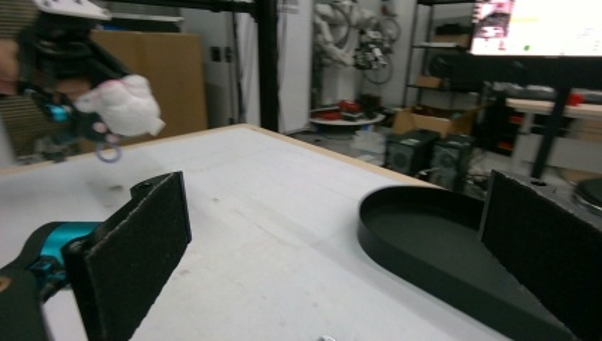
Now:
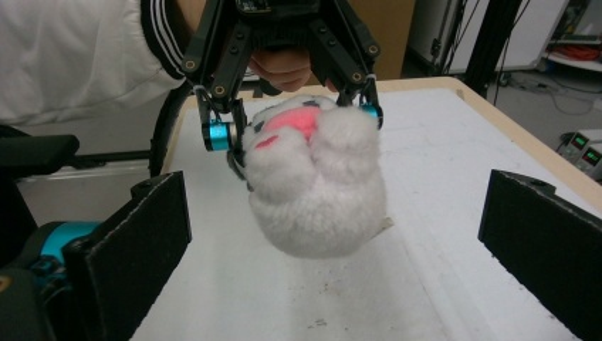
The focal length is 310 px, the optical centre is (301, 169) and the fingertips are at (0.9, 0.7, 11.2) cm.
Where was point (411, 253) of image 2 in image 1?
[243, 213]
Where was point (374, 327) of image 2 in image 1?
[229, 257]
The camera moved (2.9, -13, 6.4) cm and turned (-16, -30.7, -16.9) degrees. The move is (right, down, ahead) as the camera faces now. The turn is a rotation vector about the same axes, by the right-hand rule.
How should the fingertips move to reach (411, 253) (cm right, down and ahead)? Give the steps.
In image 1: (243, 213)
Lens distortion: small
Without the rotation = (243, 213) rotated by (16, 30.7, 16.9) degrees = (416, 131)
Shift in y = 131 - 253 = -122 px
Pixels from centre = 131 - 169 = -38 px
Depth = (focal length * move down - pixels from centre * move ahead) / shift = (310 * (-13) - (-38) * 6.4) / (-122) = (-4030 - (-243.2)) / (-122) = -3786.8 / (-122) = 31.0 cm
Right of the camera = (x - centre x) * depth / focal length = (411 - 301) * 31.0 / 310 = 11.0 cm
Down from the camera = (y - centre y) * depth / focal length = (253 - 169) * 31.0 / 310 = 8.4 cm
From the fingertips = (right, down, depth) - fingertips = (11.0, 8.4, 31.0) - (0.9, 0.7, 11.2) = (10.1, 7.7, 19.8) cm
Would closing now pinch that exact spot? no
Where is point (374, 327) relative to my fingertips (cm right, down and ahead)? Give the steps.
In image 1: (229, 257)
Lens distortion: small
Without the rotation = (229, 257) rotated by (16, 30.7, 16.9) degrees = (388, 169)
Shift in y = 169 - 327 = -158 px
Pixels from centre = 169 - 169 = 0 px
Depth = (focal length * move down - pixels from centre * move ahead) / shift = (310 * (-13) - 0 * 6.4) / (-158) = (-4030 - 0) / (-158) = -4030 / (-158) = 25.5 cm
Right of the camera = (x - centre x) * depth / focal length = (374 - 301) * 25.5 / 310 = 6.0 cm
Down from the camera = (y - centre y) * depth / focal length = (327 - 169) * 25.5 / 310 = 13.0 cm
From the fingertips = (right, down, depth) - fingertips = (6.0, 13.0, 25.5) - (0.9, 0.7, 11.2) = (5.1, 12.3, 14.3) cm
Would closing now pinch that exact spot? no
